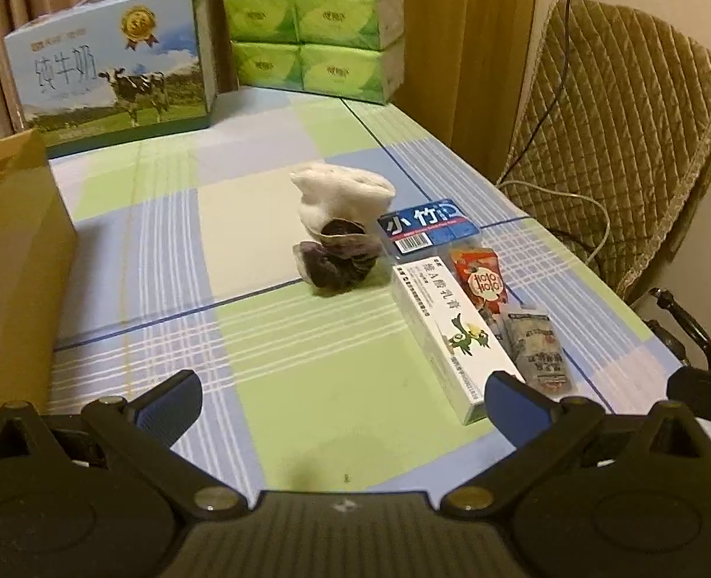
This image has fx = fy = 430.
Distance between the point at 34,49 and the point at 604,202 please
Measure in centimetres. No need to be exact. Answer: About 96 cm.
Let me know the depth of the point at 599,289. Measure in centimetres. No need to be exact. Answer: About 34 cm.
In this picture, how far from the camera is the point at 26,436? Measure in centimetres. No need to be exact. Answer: About 7 cm.
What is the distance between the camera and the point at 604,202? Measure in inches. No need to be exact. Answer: About 28 in.
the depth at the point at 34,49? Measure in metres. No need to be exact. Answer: About 0.38 m.
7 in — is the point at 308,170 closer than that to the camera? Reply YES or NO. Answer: NO.
